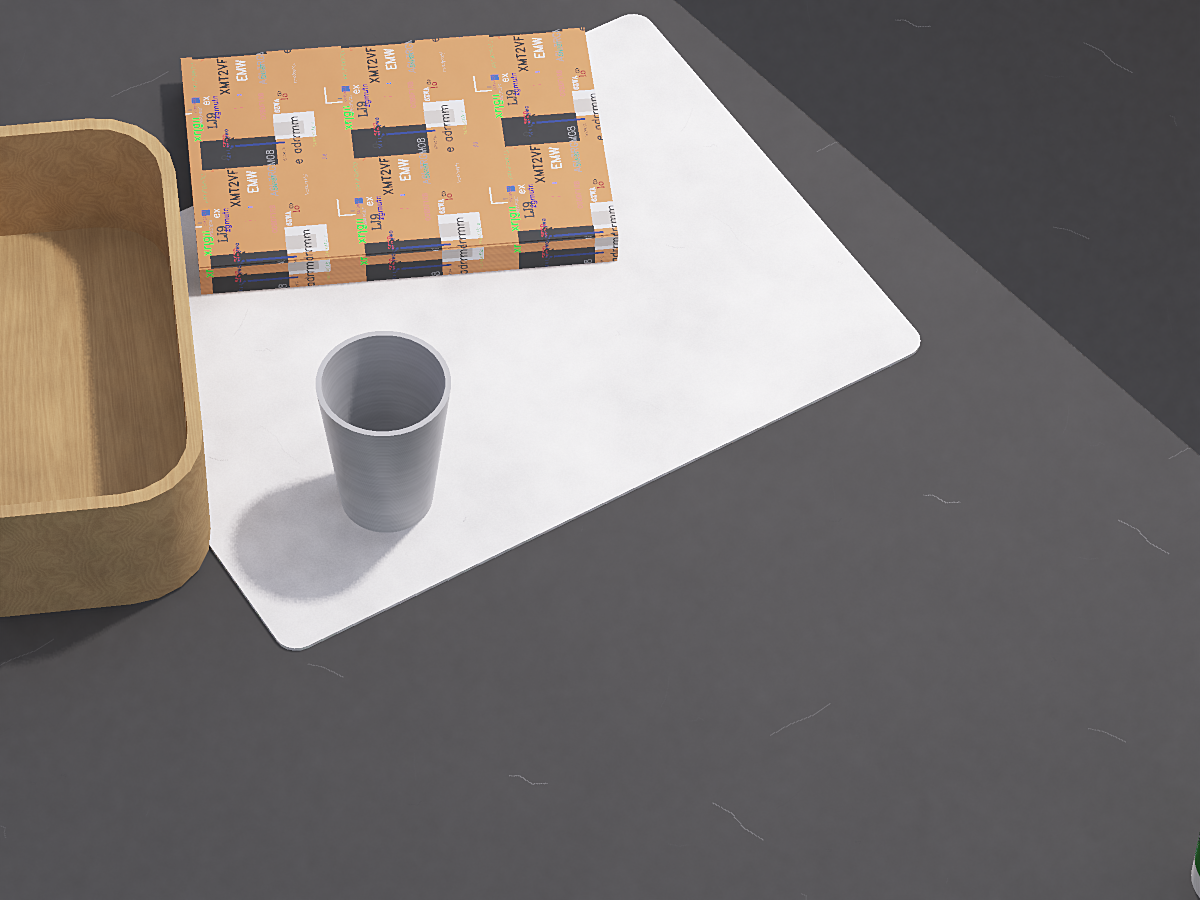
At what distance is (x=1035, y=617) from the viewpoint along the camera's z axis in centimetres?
234.0

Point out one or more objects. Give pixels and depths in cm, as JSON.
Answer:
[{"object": "cup", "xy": [384, 425], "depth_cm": 237.0}]

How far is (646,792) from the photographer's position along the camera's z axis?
89.30 inches

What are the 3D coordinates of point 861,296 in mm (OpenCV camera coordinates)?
(142, -84, 2469)

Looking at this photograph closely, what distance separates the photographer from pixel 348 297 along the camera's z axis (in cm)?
246.2

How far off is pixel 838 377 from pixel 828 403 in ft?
0.06

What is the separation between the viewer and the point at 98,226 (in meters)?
2.49

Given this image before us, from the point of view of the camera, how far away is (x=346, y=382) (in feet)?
7.67

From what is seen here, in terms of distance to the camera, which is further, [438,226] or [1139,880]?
[438,226]

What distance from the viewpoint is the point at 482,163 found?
2495 mm

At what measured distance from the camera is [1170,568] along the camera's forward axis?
2.36 meters

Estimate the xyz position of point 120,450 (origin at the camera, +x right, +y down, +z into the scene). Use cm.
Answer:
(-25.3, 0.0, 239.0)

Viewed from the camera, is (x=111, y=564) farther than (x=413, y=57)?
No

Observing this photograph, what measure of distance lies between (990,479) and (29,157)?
0.54 metres

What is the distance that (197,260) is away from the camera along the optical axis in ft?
8.13

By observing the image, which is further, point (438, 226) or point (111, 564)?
point (438, 226)

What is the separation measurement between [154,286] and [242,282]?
0.05 meters

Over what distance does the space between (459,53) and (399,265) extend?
151 mm
